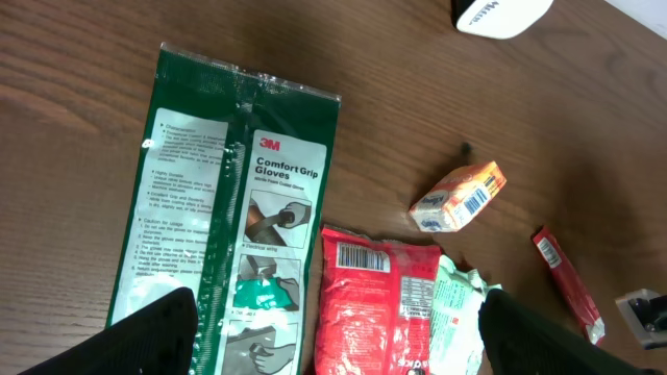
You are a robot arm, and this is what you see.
Input: A person facing toward the camera: which side of the green glove pack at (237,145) is the white barcode scanner on for them, right or left?
Output: left
Input: Quick one: tapping the white barcode scanner to move it farther from the green glove pack. right or left side, as seen in the image?
Output: left
Input: If a horizontal line sweeps up the photo from its bottom edge, which would it touch first, the red stick packet at (564,272) or the white barcode scanner?
Output: the red stick packet
Input: In the camera image, with column numbers increasing rightward, does the red stick packet at (564,272) have a larger or smaller column number than the gripper?
Output: larger
Input: Ignoring the half of the frame that the red stick packet at (564,272) is in, which half remains to look at, left or right?
Output: left
Input: Suppose a lens blur is added that grows stronger with distance from the camera. Which of the red stick packet at (564,272) or the green glove pack would be less blurred?
Output: the green glove pack
